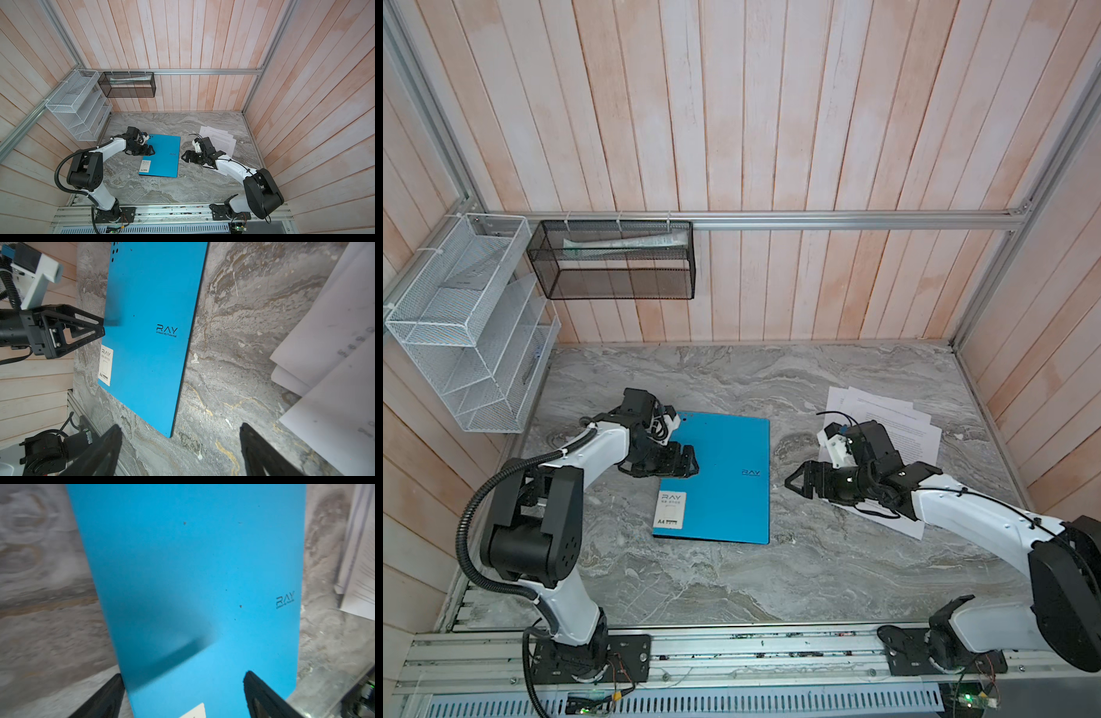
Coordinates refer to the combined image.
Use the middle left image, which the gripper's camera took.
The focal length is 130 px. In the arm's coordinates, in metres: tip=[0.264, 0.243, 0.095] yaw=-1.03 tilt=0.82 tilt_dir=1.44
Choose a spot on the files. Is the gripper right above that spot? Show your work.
Files: at (334, 343)
Spot straight below the gripper: (220, 402)
Error right in the image: about 0.090 m
Error up in the image: about 0.060 m
Image right, in the arm's axes = (cos(yaw), sin(yaw)) = (cos(-1.03), sin(-1.03)) = (0.515, -0.857)
Image up, in the arm's axes = (-sin(yaw), cos(yaw)) = (0.857, 0.515)
Move = error right * image right + error up * image up = 0.090 * (0.515, -0.857) + 0.060 * (0.857, 0.515) = (0.098, -0.046) m
Target = tip + move = (0.264, 0.243) + (0.098, -0.046) = (0.362, 0.197) m
Length of the move = sqrt(0.098^2 + (-0.046)^2) = 0.108 m
Lined up (within 0.02 m)? 0.108 >= 0.02, so no
